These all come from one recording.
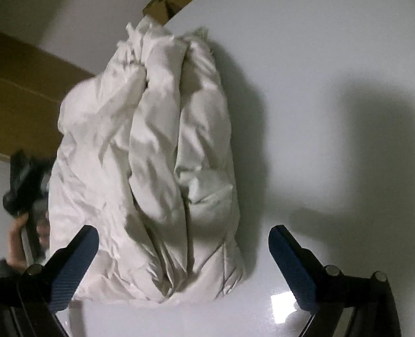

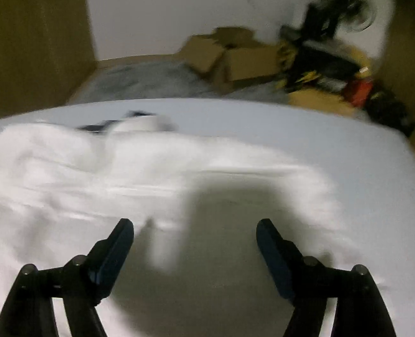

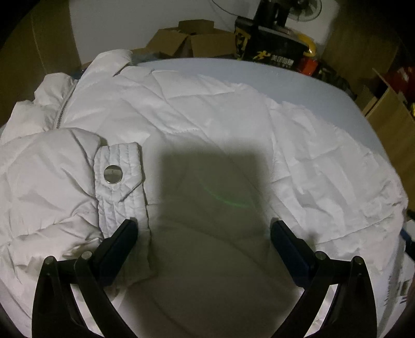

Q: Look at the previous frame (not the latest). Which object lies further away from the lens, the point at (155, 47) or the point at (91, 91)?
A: The point at (155, 47).
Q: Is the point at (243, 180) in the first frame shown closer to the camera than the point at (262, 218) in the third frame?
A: No.
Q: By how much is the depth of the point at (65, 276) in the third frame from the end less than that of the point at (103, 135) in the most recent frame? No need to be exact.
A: 0.07 metres.
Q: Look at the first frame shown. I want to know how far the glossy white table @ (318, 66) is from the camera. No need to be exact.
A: 0.13 metres.
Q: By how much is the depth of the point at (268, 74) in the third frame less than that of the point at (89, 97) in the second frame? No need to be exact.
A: 0.70 metres.
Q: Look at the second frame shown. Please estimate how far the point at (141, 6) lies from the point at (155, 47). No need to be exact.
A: 0.38 metres.
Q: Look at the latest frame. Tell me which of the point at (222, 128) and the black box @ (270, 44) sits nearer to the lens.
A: The point at (222, 128).
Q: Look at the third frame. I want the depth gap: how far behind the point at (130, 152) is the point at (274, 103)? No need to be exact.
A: 0.05 metres.
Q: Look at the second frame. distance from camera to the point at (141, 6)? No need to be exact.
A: 0.98 metres.
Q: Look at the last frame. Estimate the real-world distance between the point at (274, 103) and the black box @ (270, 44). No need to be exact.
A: 1.15 metres.
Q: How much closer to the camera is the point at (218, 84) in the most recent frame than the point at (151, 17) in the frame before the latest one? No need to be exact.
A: 0.89 metres.
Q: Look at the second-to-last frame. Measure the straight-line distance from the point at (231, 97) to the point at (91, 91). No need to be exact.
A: 0.87 metres.
